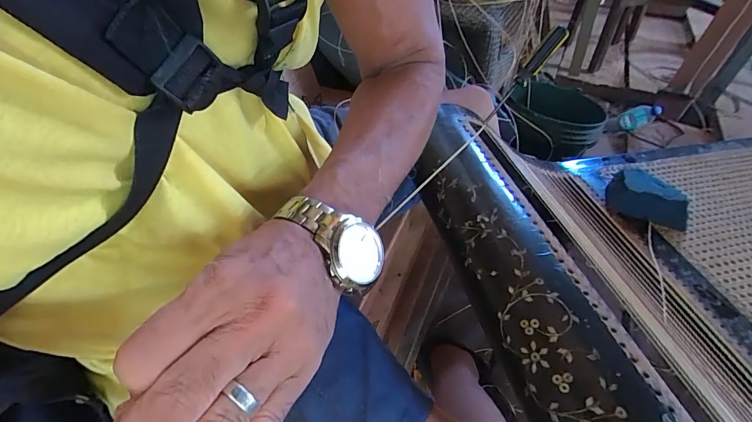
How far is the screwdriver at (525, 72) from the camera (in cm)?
54.2
